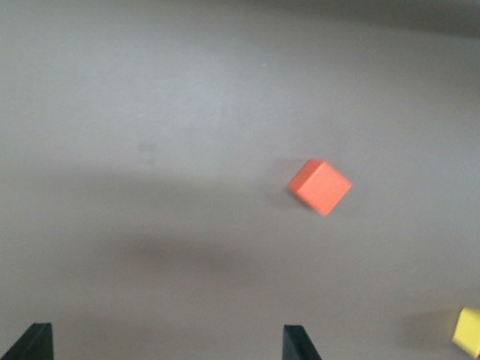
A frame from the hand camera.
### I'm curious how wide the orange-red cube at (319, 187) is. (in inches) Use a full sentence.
The real width of the orange-red cube at (319, 187) is roughly 2.6 inches.

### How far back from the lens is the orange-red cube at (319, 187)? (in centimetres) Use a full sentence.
The z-distance from the camera to the orange-red cube at (319, 187) is 49.1 centimetres.

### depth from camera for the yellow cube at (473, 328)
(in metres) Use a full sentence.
The yellow cube at (473, 328) sits 0.543 metres from the camera.

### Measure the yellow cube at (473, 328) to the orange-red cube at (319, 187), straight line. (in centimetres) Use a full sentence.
In the real scene, the yellow cube at (473, 328) and the orange-red cube at (319, 187) are separated by 31.1 centimetres, point to point.

